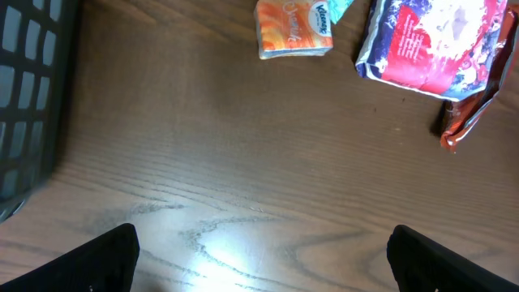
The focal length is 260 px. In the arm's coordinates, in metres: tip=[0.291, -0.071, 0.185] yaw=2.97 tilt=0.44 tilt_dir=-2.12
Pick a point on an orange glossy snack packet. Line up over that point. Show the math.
Orange glossy snack packet: pixel (293, 20)
Going straight down, the gripper lands at: (229, 167)
Gap right in the image ≈ 0.058 m
Gap up in the image ≈ 0.148 m
Image right, in the arm's axes = (cos(yaw), sin(yaw)) = (cos(2.97), sin(2.97)) = (-0.985, 0.171)
Image up, in the arm's axes = (-sin(yaw), cos(yaw)) = (-0.171, -0.985)
Move = gap right · image right + gap up · image up = 0.058 · (-0.985, 0.171) + 0.148 · (-0.171, -0.985) = (-0.082, -0.136) m
New position = tip + move = (0.291, -0.071) + (-0.082, -0.136) = (0.209, -0.207) m
Length of the move = √((-0.082)² + (-0.136)²) = 0.159 m
Lined up already (within 0.02 m)? 0.159 ≥ 0.02, so no
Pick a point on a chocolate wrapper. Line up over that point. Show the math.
Chocolate wrapper: pixel (464, 112)
Going straight down, the gripper lands at: (229, 167)
Gap right in the image ≈ 0.255 m
Gap up in the image ≈ 0.064 m
Image right, in the arm's axes = (cos(yaw), sin(yaw)) = (cos(2.97), sin(2.97)) = (-0.985, 0.171)
Image up, in the arm's axes = (-sin(yaw), cos(yaw)) = (-0.171, -0.985)
Move = gap right · image right + gap up · image up = 0.255 · (-0.985, 0.171) + 0.064 · (-0.171, -0.985) = (-0.262, -0.019) m
New position = tip + move = (0.291, -0.071) + (-0.262, -0.019) = (0.029, -0.090) m
Length of the move = √((-0.262)² + (-0.019)²) = 0.263 m
Lined up already (within 0.02 m)? 0.263 ≥ 0.02, so no
